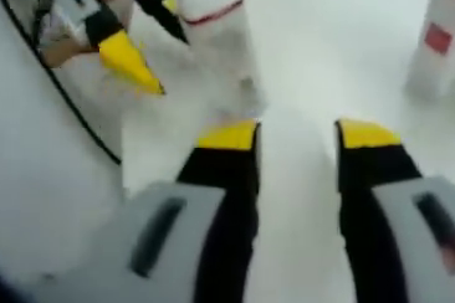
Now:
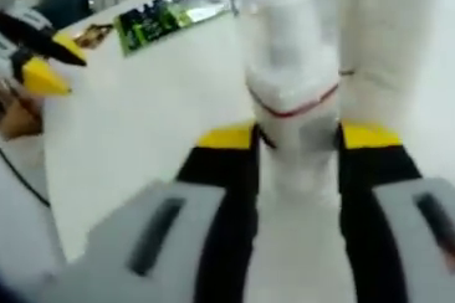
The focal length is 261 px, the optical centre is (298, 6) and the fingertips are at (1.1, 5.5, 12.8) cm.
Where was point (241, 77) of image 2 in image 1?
[358, 33]
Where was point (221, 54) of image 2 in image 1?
[336, 4]
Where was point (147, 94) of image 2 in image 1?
[254, 33]
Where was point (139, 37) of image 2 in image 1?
out of view
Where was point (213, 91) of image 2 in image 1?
[323, 41]
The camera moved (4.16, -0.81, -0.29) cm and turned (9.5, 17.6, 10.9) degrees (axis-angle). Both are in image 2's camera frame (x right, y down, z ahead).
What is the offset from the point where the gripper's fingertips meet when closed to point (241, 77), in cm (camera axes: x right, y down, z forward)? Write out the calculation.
Same point in image 1: (358, 33)
Lens distortion: too large to triangulate
Depth: about 21.9 cm
Right of the camera: about -5.0 cm
Down from the camera: about 6.3 cm
From the fingertips = (right, down, depth) - fingertips = (-5.0, 6.3, 21.9) - (1.1, 5.5, 12.8) = (-6.1, 0.8, 9.1) cm
Would closing now pinch that exact spot? no
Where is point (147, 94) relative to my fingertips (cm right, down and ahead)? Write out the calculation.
Same point in image 1: (254, 33)
Lens distortion: too large to triangulate
Depth: about 19.7 cm
Right of the camera: about -13.7 cm
Down from the camera: about 8.0 cm
From the fingertips = (right, down, depth) - fingertips = (-13.7, 8.0, 19.7) - (1.1, 5.5, 12.8) = (-14.8, 2.5, 6.9) cm
Would closing now pinch that exact spot? no
